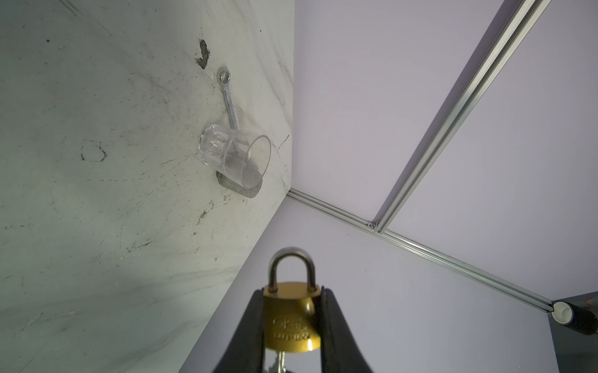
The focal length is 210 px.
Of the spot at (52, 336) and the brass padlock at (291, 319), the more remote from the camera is the spot at (52, 336).
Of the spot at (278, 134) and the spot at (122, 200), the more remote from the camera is the spot at (278, 134).
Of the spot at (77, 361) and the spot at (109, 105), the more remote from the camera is the spot at (77, 361).
